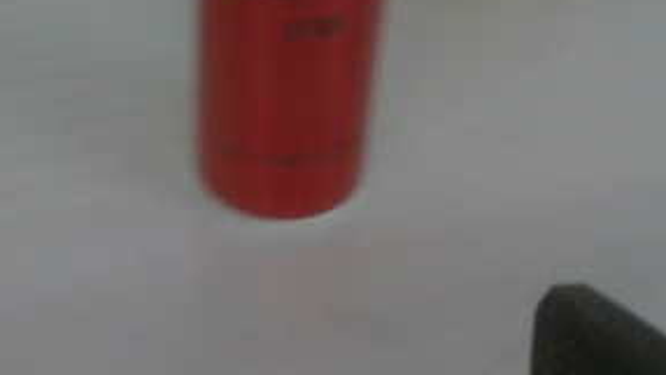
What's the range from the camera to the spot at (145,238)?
330 mm
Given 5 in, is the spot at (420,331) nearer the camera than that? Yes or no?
no
